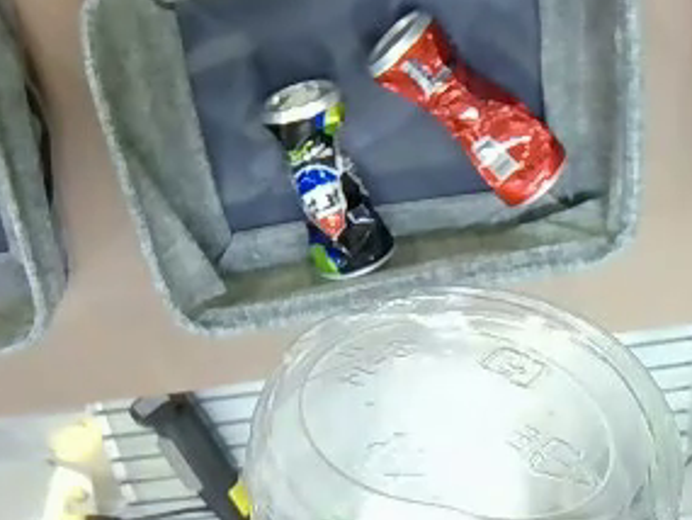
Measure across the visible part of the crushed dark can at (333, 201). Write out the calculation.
Actual size: about 12.0 cm
Edges: (291, 84), (360, 273)
Size in pixels = sqrt((360 - 291)^2 + (273 - 84)^2) = 201 px
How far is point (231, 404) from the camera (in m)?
0.824
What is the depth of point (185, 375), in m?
0.629
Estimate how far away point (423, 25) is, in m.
0.463
